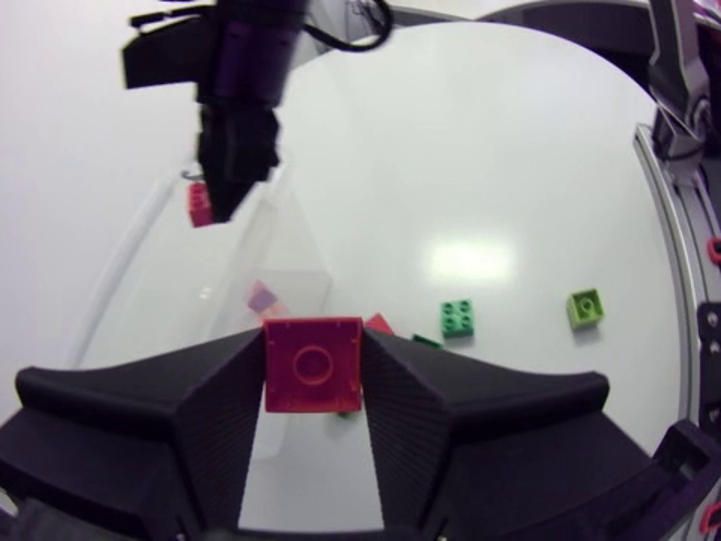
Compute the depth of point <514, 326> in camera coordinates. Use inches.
12.3 in
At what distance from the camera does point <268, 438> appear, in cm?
32.0 cm
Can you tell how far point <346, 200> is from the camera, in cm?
47.1 cm
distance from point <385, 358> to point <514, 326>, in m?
0.277 m
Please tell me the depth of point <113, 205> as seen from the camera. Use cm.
53.4 cm
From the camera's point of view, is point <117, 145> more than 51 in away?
no
